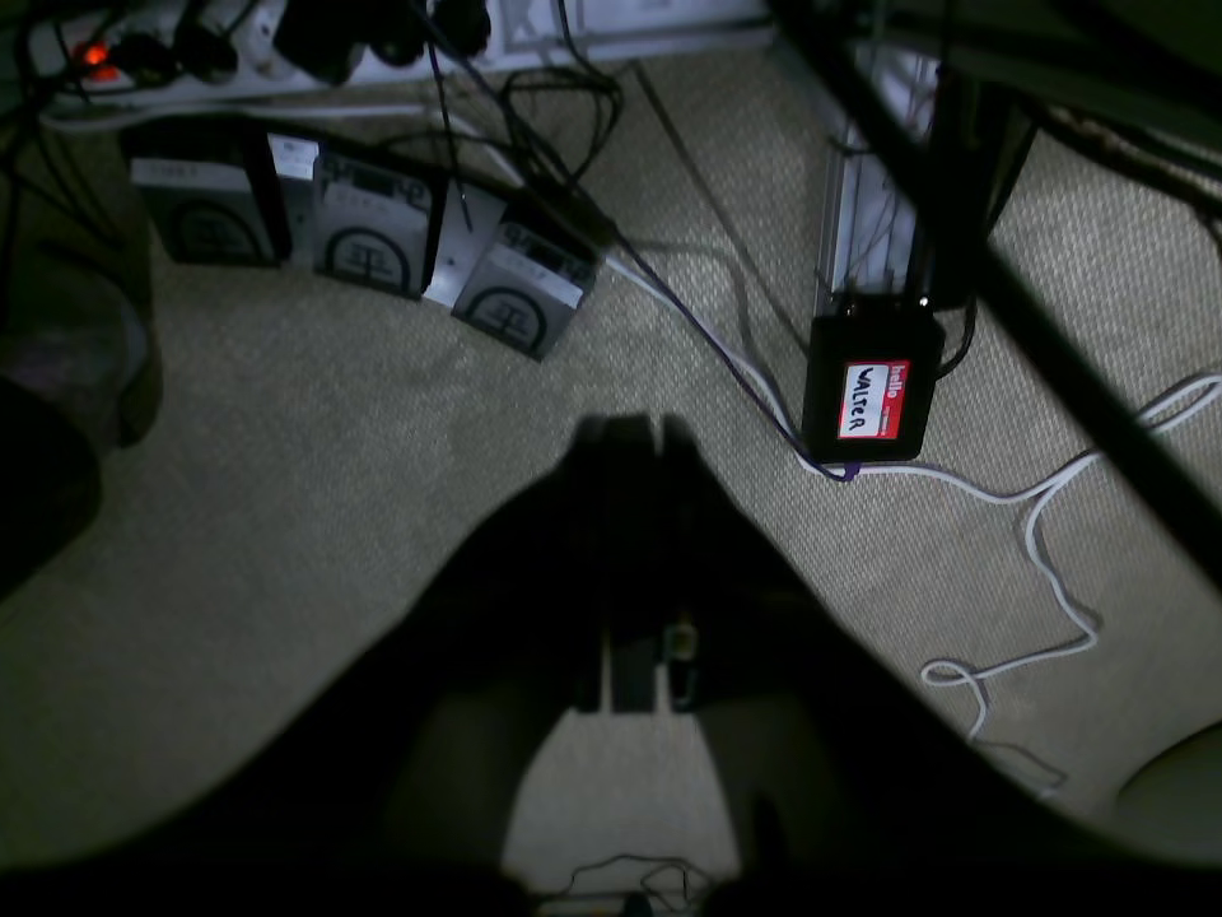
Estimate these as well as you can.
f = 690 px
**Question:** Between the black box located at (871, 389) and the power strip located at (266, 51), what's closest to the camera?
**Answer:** The power strip.

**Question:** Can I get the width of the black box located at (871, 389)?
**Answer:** Roughly 0.106 m.

